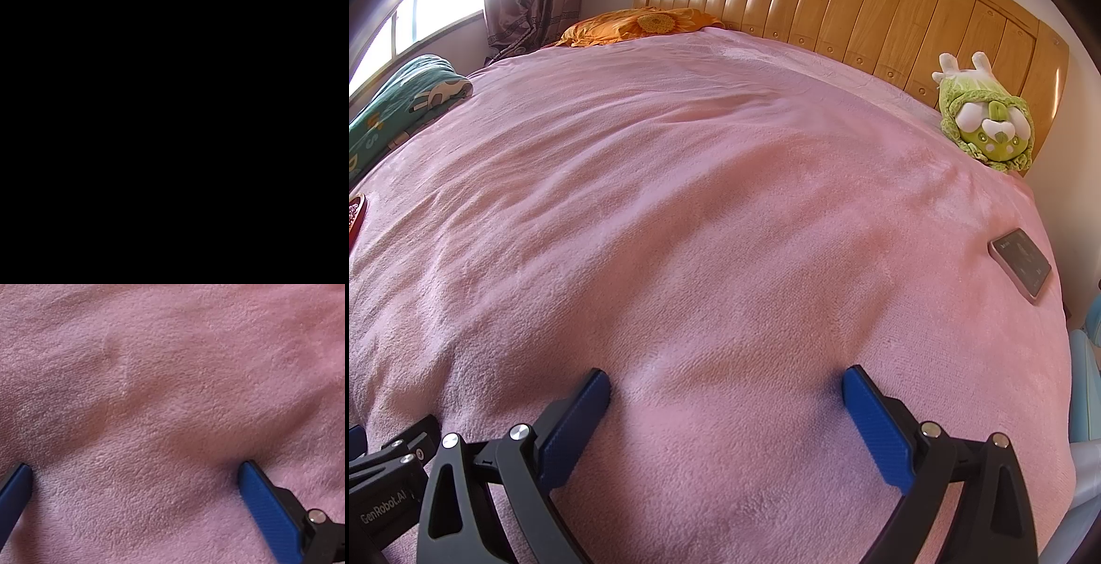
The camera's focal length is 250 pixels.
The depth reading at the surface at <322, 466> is 0.13 meters.
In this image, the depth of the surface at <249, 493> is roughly 0.11 meters.
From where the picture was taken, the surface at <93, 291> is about 0.13 meters away.
